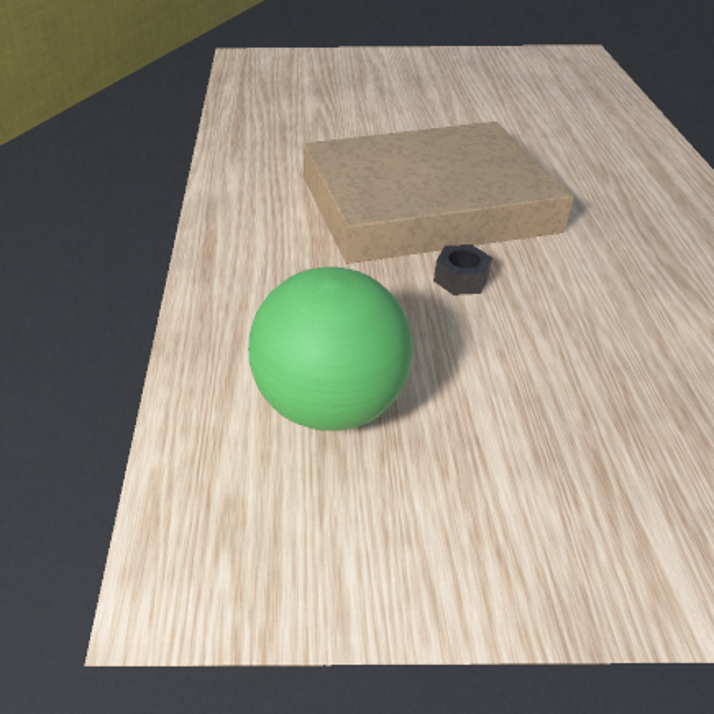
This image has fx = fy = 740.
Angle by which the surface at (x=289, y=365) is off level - 64 degrees
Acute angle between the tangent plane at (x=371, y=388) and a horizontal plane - 79 degrees
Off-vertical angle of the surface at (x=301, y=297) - 67 degrees
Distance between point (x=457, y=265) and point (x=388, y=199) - 5.3 cm
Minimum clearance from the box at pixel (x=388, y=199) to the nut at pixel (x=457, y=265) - 1.4 cm
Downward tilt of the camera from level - 43 degrees
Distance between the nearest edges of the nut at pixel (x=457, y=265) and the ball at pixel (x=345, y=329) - 7.1 cm
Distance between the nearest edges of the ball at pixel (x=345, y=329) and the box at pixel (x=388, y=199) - 7.2 cm
